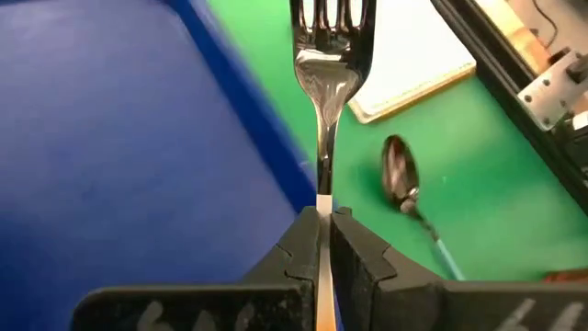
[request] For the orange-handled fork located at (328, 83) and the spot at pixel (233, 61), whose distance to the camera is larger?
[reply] The spot at pixel (233, 61)
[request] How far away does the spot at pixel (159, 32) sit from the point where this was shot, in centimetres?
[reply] Approximately 22.1 centimetres
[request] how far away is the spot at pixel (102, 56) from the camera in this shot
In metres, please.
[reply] Approximately 0.200 metres
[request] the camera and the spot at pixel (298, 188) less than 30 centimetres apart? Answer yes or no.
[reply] Yes
